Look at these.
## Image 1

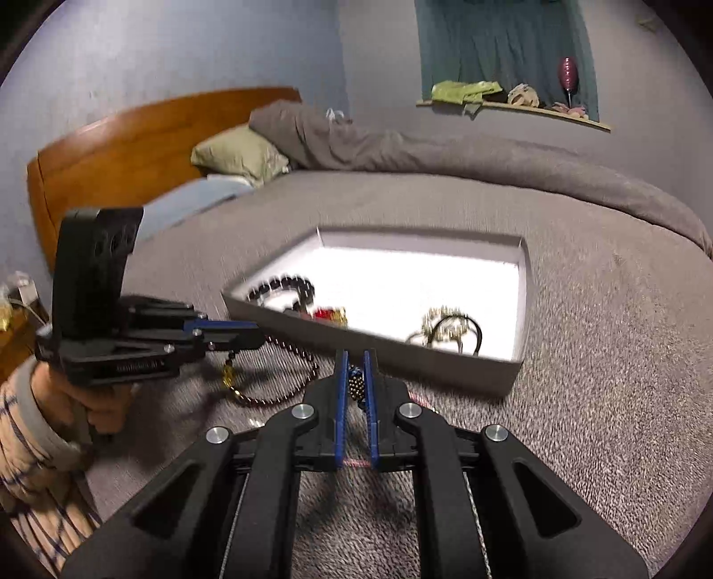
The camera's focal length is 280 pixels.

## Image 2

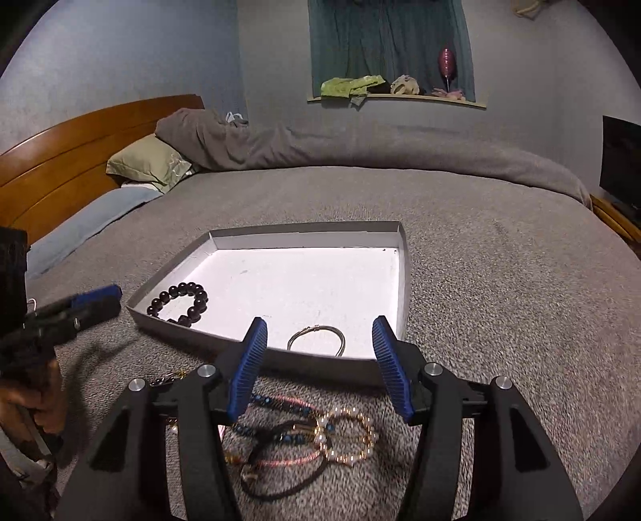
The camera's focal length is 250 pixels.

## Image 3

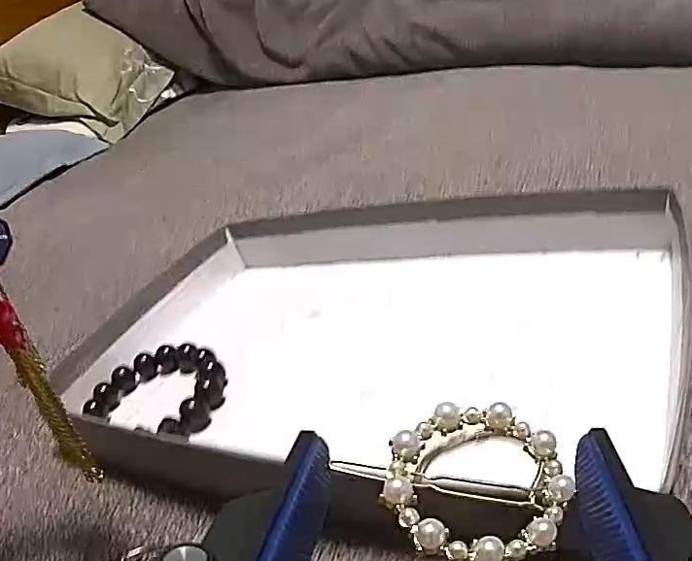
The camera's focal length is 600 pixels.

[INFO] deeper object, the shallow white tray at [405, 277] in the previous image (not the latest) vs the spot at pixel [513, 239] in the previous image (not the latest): the spot at pixel [513, 239] in the previous image (not the latest)
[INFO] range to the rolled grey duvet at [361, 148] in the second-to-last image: 72.7 cm
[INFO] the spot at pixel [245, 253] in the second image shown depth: 35.0 cm
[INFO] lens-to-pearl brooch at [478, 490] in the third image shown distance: 14.4 cm
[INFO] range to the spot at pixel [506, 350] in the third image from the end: 18.1 cm
